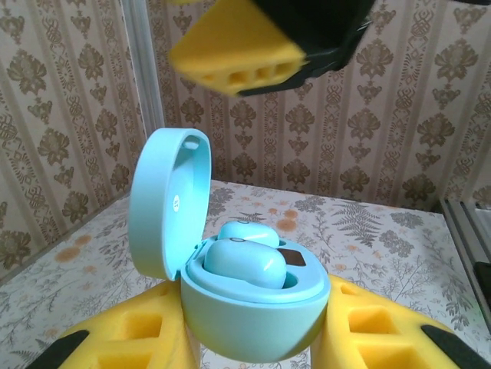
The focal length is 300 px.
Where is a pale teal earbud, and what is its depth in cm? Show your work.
Position in the image: (255, 263)
Edges: (208, 250), (286, 272)
Size in the image = √((286 − 208)² + (272 − 250)²) = 81 px
True size ≈ 1.9 cm
Depth = focal length × true size ÷ size in the image = 300 × 1.9 ÷ 81 = 7.0 cm
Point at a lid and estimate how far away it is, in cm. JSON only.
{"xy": [152, 234], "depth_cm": 6.2}
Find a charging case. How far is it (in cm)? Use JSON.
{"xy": [249, 323], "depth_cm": 6.1}
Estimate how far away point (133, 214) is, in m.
0.061
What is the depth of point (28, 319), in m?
0.419
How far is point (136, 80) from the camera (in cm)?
75.3
